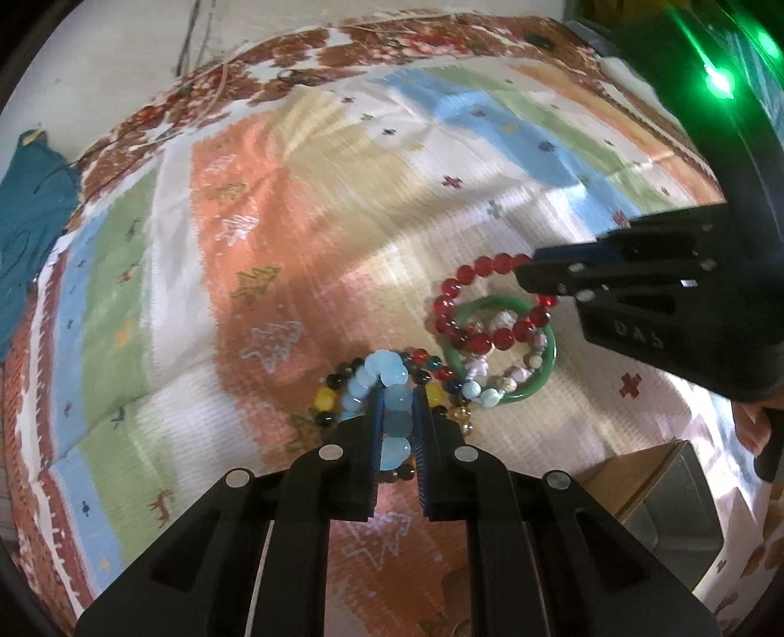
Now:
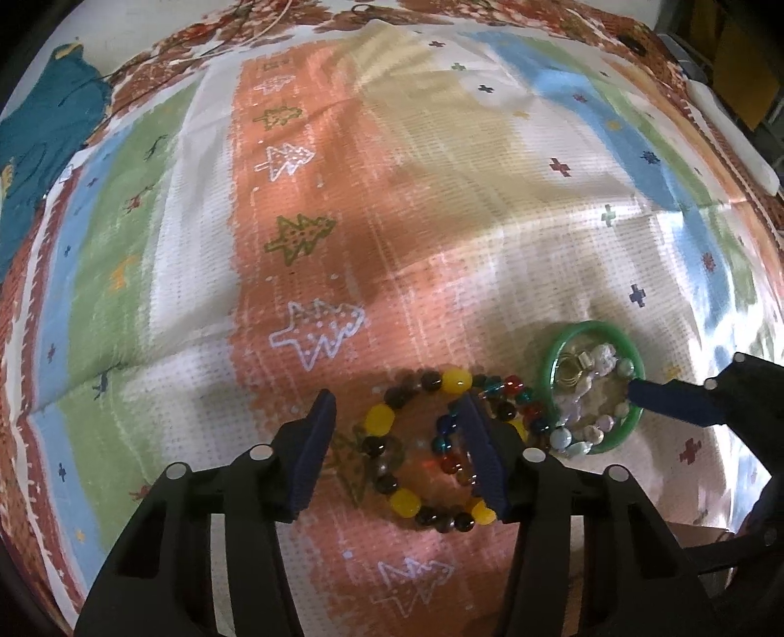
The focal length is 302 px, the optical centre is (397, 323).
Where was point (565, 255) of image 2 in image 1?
[456, 251]
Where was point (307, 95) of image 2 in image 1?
[247, 170]
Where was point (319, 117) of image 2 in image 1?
[258, 188]
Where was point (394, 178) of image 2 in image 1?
[316, 227]
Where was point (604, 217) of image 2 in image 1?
[490, 211]
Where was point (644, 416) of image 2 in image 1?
[563, 363]
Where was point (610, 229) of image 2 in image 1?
[498, 219]
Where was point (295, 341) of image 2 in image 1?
[258, 352]
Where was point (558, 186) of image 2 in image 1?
[447, 198]
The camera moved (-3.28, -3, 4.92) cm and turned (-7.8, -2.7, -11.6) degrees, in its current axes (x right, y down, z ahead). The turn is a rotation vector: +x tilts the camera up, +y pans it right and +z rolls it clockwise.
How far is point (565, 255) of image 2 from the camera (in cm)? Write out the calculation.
In image 1: (456, 251)
Lens distortion: too large to triangulate
Depth ≈ 15.3 cm
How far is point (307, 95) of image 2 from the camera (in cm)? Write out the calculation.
In image 1: (247, 170)
Lens distortion: too large to triangulate
Depth ≈ 20.6 cm
